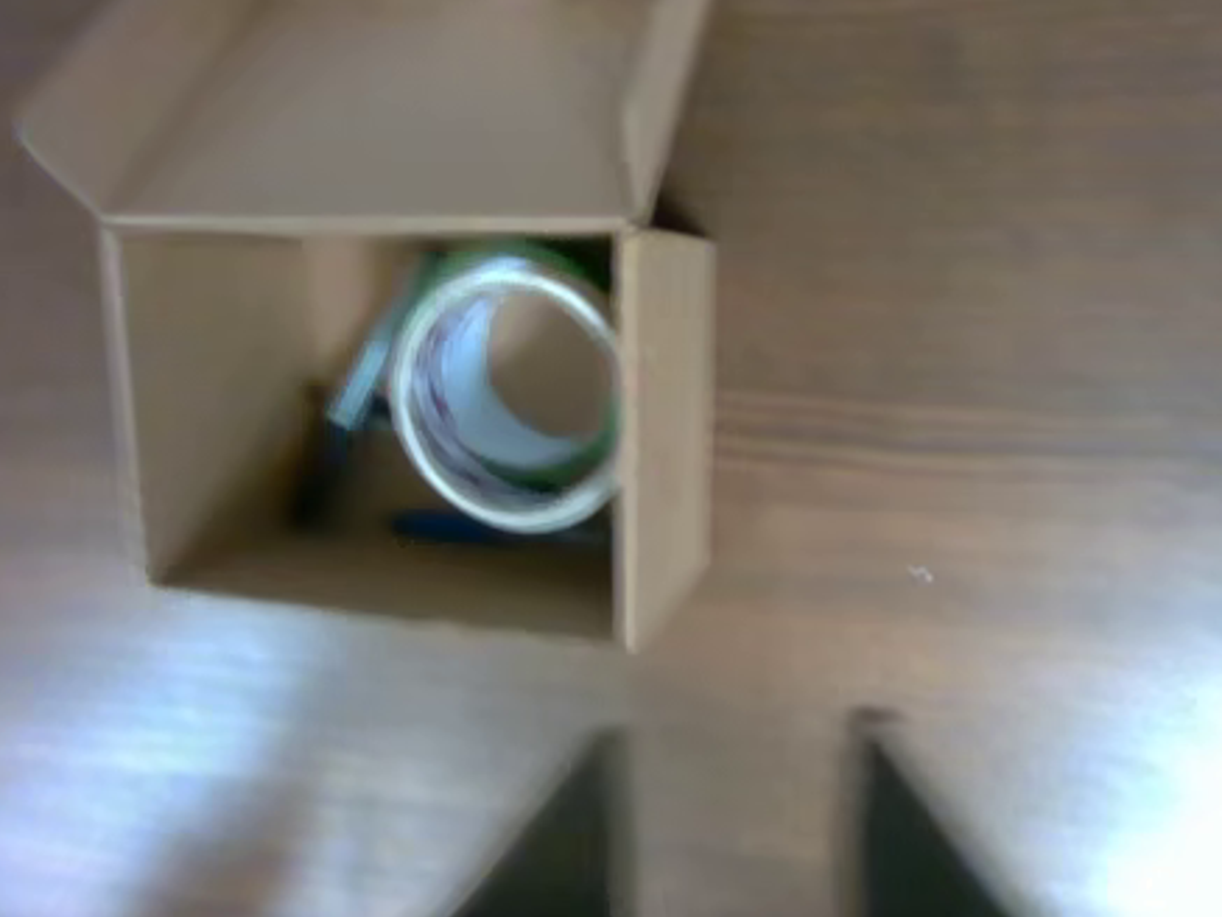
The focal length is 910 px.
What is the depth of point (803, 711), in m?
0.395
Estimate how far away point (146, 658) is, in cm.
46.3
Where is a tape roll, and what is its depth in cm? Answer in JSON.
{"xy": [504, 370], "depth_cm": 38.8}
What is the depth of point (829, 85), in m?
0.348
